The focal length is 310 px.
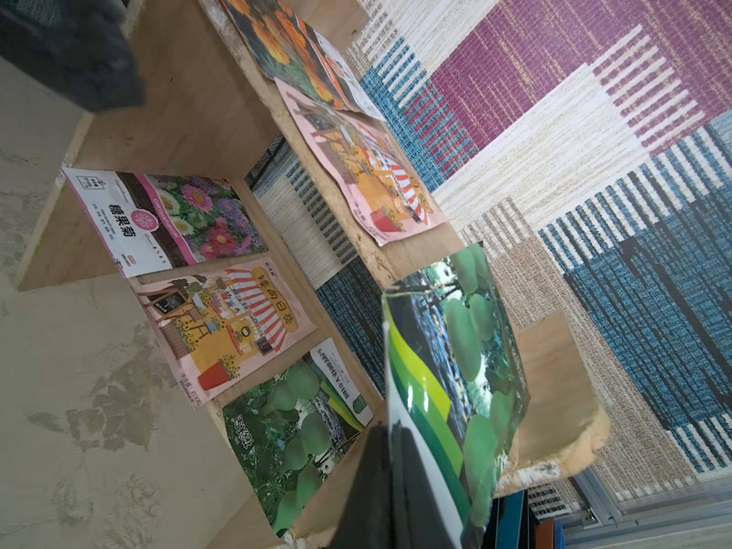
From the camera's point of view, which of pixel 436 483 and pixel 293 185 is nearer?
pixel 436 483

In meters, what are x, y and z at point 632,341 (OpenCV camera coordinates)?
(0.386, 0.091, 0.416)

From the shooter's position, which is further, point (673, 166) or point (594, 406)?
point (673, 166)

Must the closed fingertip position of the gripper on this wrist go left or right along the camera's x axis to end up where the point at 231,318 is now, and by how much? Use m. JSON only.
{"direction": "left", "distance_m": 0.150}

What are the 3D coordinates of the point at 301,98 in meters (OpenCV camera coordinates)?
(-0.042, -0.109, 0.208)

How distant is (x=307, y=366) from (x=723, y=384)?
553 millimetres

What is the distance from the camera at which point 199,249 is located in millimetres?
358

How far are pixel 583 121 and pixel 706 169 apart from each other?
0.15 metres

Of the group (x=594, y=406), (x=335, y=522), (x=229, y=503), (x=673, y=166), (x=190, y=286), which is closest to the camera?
(x=594, y=406)

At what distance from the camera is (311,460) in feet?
1.07

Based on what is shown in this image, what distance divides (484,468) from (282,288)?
33.1 centimetres

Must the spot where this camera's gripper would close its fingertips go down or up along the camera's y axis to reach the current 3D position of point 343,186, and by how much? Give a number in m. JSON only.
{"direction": "up", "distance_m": 0.100}

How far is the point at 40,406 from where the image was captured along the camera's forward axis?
37.5cm

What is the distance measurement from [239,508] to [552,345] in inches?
18.51

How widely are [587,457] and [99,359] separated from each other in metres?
0.54

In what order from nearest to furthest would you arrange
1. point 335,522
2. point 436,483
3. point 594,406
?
point 436,483 → point 594,406 → point 335,522

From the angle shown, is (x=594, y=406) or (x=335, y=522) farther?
(x=335, y=522)

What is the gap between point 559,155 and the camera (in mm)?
408

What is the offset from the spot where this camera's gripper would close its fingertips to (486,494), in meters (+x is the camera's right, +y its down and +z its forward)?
(0.047, 0.043, 0.041)

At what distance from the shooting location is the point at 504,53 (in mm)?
412

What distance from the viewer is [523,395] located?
0.22 m

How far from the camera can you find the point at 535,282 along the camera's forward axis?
0.46 meters

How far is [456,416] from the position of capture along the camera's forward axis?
135 mm

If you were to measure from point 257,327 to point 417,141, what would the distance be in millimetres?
359

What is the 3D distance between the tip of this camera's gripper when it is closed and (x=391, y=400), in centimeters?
1.3

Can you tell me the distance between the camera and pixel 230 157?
41.9 cm

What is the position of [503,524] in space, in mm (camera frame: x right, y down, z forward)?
(187, 313, 403)
